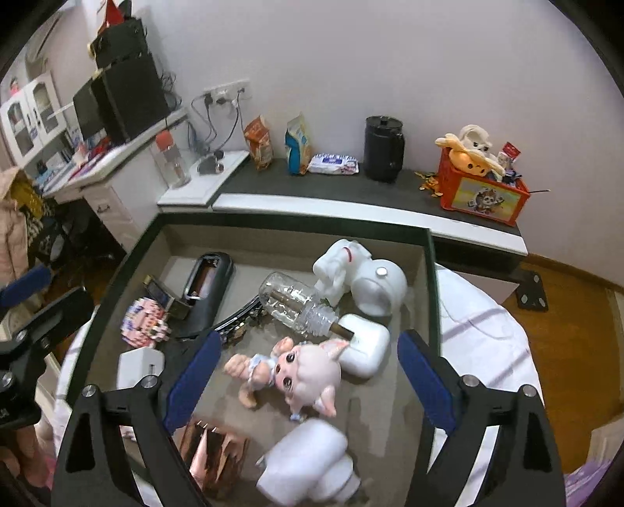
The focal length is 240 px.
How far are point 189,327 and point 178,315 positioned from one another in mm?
15

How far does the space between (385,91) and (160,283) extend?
88.8 centimetres

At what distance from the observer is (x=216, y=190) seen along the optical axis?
33.38 inches

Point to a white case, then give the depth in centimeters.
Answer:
(366, 345), 15.8 centimeters

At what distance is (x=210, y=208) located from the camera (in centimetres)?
82.9

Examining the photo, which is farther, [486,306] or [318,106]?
[318,106]

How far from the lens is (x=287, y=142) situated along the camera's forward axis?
0.78 meters

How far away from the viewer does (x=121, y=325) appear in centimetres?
18.5

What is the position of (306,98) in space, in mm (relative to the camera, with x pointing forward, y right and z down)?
(751, -3, -645)

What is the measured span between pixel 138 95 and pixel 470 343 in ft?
4.01

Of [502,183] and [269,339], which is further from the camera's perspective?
[502,183]

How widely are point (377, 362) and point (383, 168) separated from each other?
770mm

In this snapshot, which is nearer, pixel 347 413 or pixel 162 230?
pixel 347 413

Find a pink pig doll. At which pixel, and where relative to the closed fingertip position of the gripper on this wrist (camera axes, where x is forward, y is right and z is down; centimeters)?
[300,374], offset (-0.2, -0.5, 2.4)

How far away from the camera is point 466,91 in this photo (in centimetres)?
52.8

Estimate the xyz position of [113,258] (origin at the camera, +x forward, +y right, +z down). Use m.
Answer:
(1.293, -1.373, -0.065)

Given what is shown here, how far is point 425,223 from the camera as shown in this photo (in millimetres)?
679

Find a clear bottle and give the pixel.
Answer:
(295, 305)

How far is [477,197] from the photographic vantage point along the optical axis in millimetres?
628

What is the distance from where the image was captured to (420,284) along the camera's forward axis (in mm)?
180
